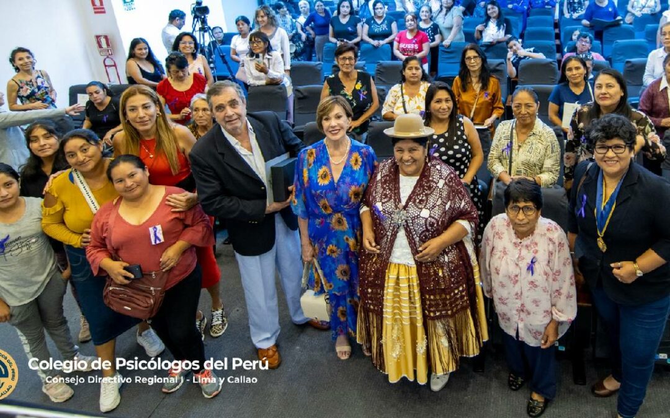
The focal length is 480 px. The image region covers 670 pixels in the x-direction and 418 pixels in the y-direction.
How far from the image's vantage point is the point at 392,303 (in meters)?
2.21

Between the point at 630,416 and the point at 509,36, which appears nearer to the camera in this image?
the point at 630,416

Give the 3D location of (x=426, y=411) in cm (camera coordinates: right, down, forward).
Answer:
(45, 99, 235)

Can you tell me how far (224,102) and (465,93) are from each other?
2.30 meters

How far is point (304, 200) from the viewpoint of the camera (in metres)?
2.39

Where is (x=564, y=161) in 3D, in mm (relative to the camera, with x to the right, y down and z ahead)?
(1407, -289, 2938)

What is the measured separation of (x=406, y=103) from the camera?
3.76 meters

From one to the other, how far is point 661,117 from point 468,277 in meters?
2.16

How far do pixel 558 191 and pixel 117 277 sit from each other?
2.25 m

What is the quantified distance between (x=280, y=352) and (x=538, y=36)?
6327mm

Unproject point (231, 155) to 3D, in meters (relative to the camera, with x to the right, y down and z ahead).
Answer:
(-0.50, -0.26, 2.32)

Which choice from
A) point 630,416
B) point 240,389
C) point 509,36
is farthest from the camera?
point 509,36

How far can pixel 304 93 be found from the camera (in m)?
5.16

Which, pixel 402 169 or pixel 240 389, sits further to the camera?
pixel 240 389

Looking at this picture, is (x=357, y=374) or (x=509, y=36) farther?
(x=509, y=36)

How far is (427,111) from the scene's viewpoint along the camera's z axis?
2.74 metres

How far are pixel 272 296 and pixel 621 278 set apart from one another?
5.64ft

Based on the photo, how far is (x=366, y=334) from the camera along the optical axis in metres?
2.45

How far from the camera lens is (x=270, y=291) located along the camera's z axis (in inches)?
106

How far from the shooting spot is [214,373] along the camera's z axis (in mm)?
2734

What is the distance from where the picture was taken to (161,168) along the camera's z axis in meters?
2.49

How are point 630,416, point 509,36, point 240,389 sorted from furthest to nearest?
point 509,36
point 240,389
point 630,416

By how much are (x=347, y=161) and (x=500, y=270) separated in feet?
2.80
